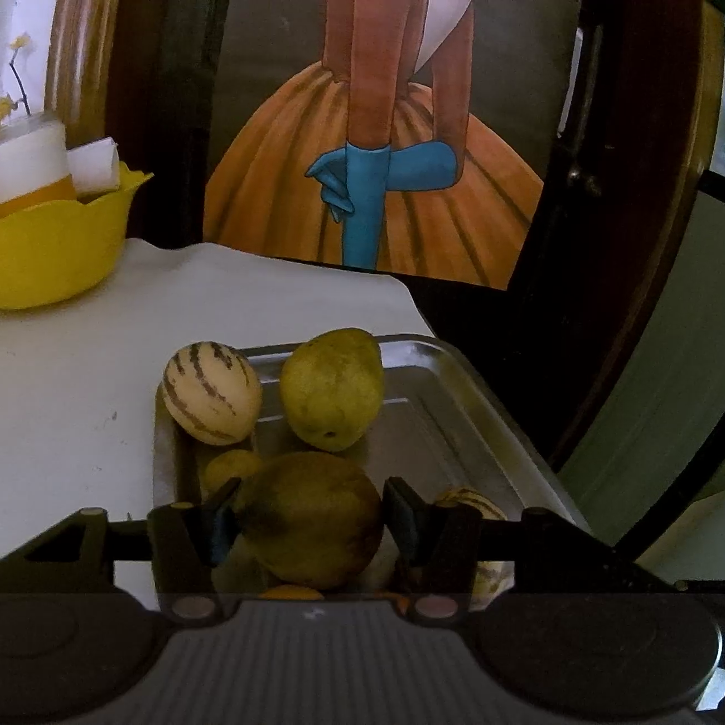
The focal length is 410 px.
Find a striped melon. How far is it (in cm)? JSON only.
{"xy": [210, 386], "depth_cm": 19.3}
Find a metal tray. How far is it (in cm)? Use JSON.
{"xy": [439, 431], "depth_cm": 24.4}
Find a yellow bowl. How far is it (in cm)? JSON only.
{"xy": [39, 255], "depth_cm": 25.1}
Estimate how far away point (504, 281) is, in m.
0.76
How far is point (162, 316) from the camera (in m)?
0.32
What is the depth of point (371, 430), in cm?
24.1
